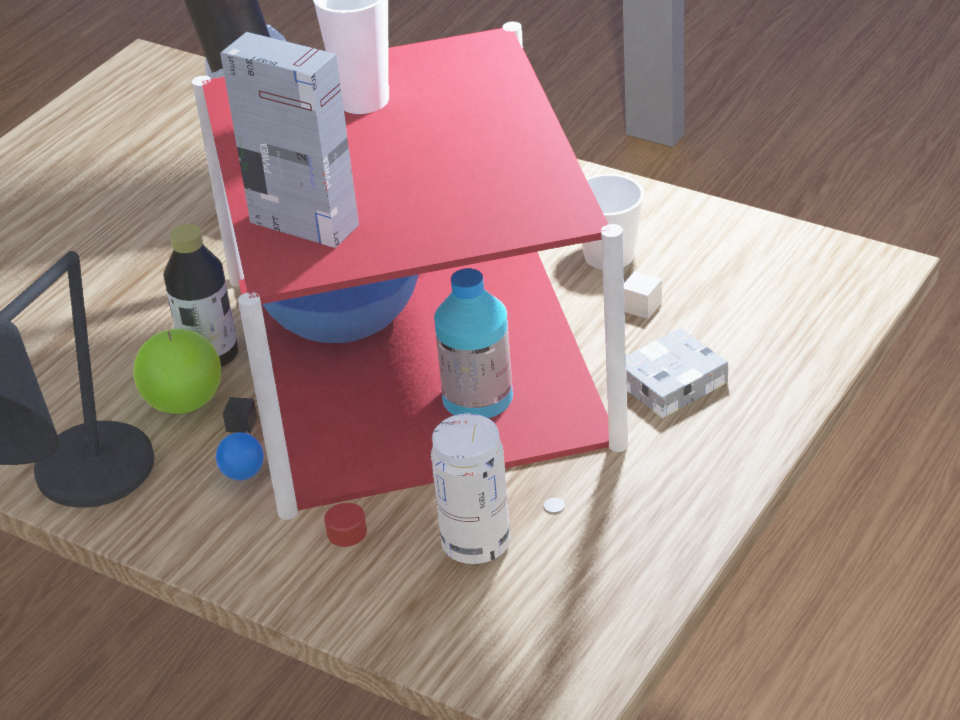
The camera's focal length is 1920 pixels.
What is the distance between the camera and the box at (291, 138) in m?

1.59

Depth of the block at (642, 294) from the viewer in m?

1.91

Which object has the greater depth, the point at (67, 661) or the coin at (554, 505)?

point at (67, 661)

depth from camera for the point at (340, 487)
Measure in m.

1.76

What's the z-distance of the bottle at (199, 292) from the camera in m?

1.86

